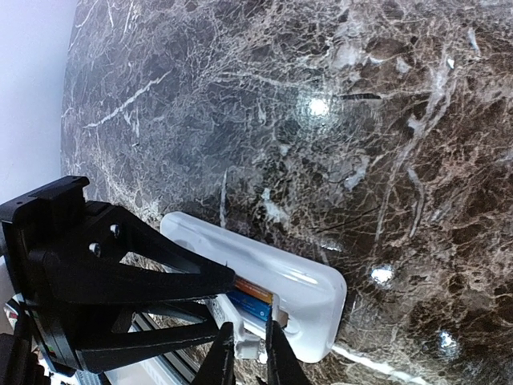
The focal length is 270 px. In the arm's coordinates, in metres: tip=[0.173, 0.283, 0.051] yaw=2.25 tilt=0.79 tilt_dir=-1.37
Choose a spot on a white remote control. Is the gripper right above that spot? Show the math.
White remote control: pixel (300, 281)
Going straight down, the gripper lands at: (296, 302)
Error right in the image ≈ 0.000 m
Error up in the image ≈ 0.010 m
Image right, in the arm's axes = (cos(yaw), sin(yaw)) = (cos(2.25), sin(2.25)) = (-0.628, 0.778)
Image up, in the arm's axes = (-sin(yaw), cos(yaw)) = (-0.778, -0.628)
Move = error right × image right + error up × image up = 0.000 × (-0.628, 0.778) + 0.010 × (-0.778, -0.628) = (-0.008, -0.006) m
Target = tip + move = (0.173, 0.283) + (-0.008, -0.006) = (0.165, 0.277) m
Distance to move = √((-0.008)² + (-0.006)²) = 0.010 m
Lined up (within 0.02 m)? 0.010 < 0.02, so yes
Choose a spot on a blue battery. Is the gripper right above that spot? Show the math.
Blue battery: pixel (250, 305)
Going straight down, the gripper lands at: (296, 302)
Error right in the image ≈ -0.025 m
Error up in the image ≈ -0.009 m
Image right, in the arm's axes = (cos(yaw), sin(yaw)) = (cos(2.25), sin(2.25)) = (-0.628, 0.778)
Image up, in the arm's axes = (-sin(yaw), cos(yaw)) = (-0.778, -0.628)
Move = error right × image right + error up × image up = -0.025 × (-0.628, 0.778) + (-0.009) × (-0.778, -0.628) = (0.023, -0.014) m
Target = tip + move = (0.173, 0.283) + (0.023, -0.014) = (0.196, 0.269) m
Distance to move = √(0.023² + (-0.014)²) = 0.027 m
Lined up (within 0.02 m)? 0.027 ≥ 0.02, so no
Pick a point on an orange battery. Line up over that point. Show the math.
Orange battery: pixel (255, 289)
Going straight down, the gripper lands at: (296, 302)
Error right in the image ≈ -0.025 m
Error up in the image ≈ -0.001 m
Image right, in the arm's axes = (cos(yaw), sin(yaw)) = (cos(2.25), sin(2.25)) = (-0.628, 0.778)
Image up, in the arm's axes = (-sin(yaw), cos(yaw)) = (-0.778, -0.628)
Move = error right × image right + error up × image up = -0.025 × (-0.628, 0.778) + (-0.001) × (-0.778, -0.628) = (0.016, -0.019) m
Target = tip + move = (0.173, 0.283) + (0.016, -0.019) = (0.189, 0.264) m
Distance to move = √(0.016² + (-0.019)²) = 0.025 m
Lined up already (within 0.02 m)? 0.025 ≥ 0.02, so no
